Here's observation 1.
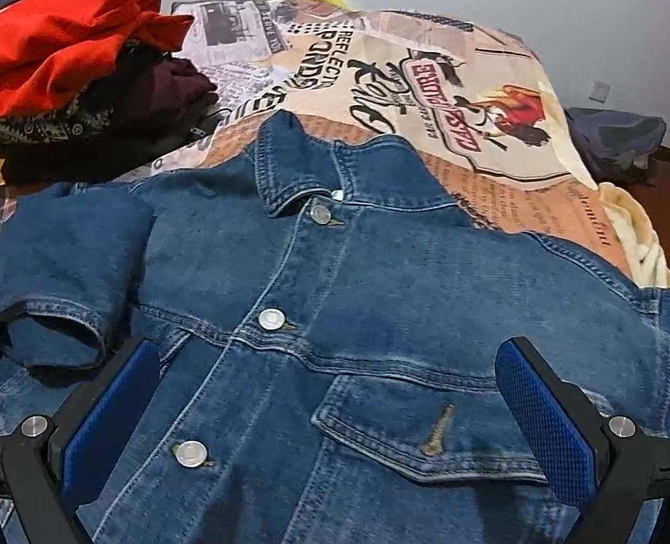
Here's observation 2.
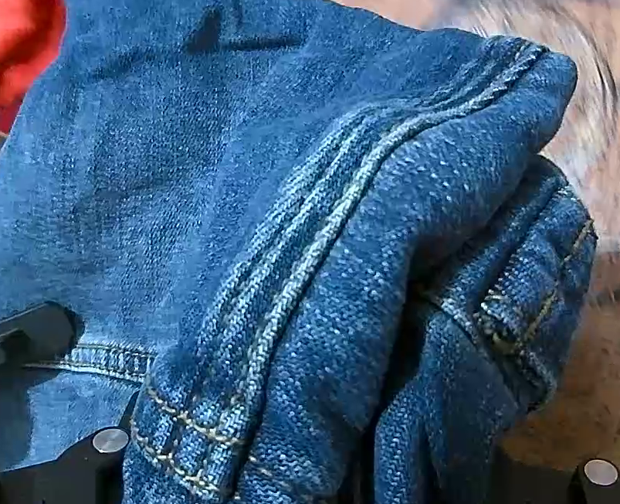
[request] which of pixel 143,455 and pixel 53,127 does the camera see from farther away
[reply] pixel 53,127
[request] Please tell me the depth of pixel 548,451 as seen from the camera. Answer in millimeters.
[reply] 148 millimeters
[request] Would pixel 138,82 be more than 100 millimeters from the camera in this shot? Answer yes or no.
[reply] yes
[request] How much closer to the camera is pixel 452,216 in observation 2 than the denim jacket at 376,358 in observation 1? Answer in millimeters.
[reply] 131 millimeters
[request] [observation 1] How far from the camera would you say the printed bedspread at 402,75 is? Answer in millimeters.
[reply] 558 millimeters
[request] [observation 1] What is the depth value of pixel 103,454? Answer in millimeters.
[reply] 72 millimeters
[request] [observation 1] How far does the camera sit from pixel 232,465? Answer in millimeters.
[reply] 168 millimeters
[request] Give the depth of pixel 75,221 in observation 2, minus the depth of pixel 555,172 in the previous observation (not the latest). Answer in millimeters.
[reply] -270 millimeters
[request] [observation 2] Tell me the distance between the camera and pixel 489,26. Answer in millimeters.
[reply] 230 millimeters
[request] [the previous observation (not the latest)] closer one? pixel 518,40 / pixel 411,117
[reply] pixel 411,117
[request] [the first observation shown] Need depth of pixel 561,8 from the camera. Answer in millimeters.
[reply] 1031 millimeters
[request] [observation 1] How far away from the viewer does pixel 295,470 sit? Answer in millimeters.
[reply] 168 millimeters
